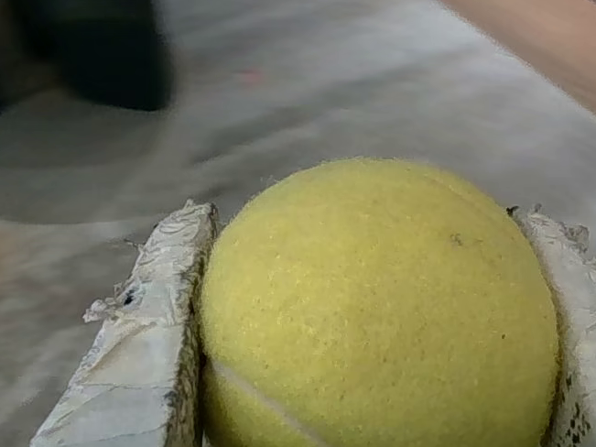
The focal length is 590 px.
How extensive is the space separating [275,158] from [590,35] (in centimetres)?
77.4

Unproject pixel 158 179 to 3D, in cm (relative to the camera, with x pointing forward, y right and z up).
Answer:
(106.8, -24.9, 7.8)

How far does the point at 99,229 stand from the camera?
995 mm

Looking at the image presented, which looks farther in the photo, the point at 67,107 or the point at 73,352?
the point at 67,107

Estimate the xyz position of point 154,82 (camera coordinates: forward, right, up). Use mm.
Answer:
(1148, -275, 267)

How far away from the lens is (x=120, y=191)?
105.4 cm

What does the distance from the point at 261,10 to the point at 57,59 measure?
507 mm

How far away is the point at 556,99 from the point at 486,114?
146 millimetres

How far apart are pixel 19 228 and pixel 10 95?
0.416 meters

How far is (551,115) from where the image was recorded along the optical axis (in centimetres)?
110.6

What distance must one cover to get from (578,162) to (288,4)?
80.0 centimetres

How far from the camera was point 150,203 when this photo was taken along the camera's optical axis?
102.5 cm

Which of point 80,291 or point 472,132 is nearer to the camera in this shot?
point 80,291

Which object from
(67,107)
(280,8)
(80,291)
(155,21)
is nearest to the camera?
(80,291)

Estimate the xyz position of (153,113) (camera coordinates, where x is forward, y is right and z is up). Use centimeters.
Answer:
(120.2, -29.0, 22.0)

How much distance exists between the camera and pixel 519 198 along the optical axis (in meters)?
0.964

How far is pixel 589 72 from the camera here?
1202 millimetres

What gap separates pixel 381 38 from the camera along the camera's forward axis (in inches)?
52.21

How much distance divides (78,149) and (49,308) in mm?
370

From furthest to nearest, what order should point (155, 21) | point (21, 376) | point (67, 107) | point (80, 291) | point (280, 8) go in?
point (280, 8) > point (67, 107) > point (155, 21) > point (80, 291) > point (21, 376)

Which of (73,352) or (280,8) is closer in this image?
(73,352)

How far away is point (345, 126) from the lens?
1.128 metres

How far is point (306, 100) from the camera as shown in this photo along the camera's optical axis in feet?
3.910
